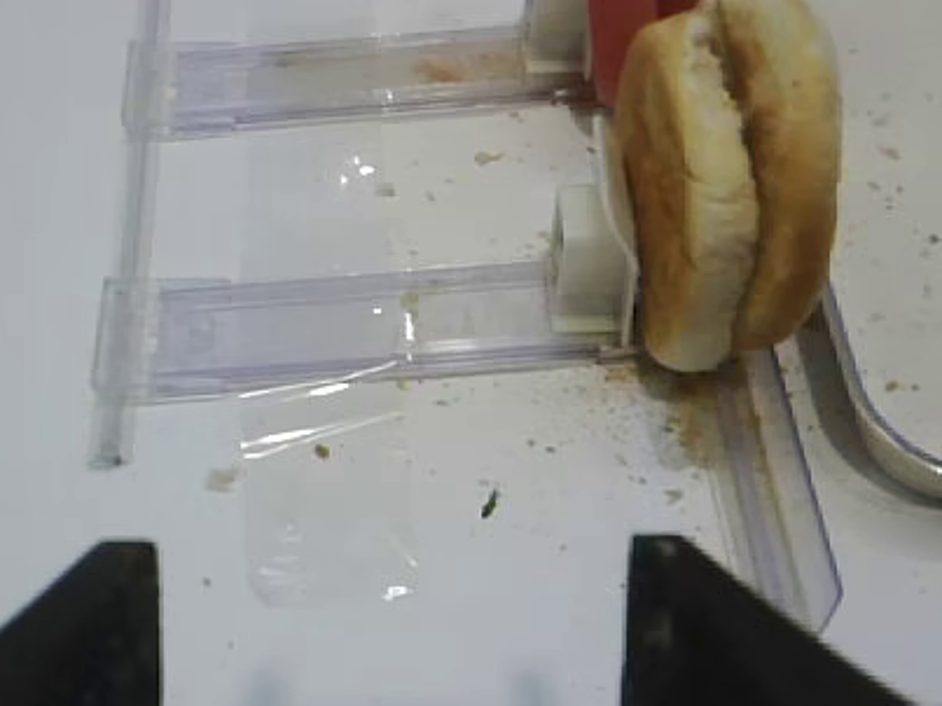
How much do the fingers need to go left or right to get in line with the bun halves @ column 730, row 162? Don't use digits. right: eight centimetres
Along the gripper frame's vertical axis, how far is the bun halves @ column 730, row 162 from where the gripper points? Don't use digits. up: two centimetres
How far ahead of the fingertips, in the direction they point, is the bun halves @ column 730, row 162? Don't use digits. fourteen centimetres
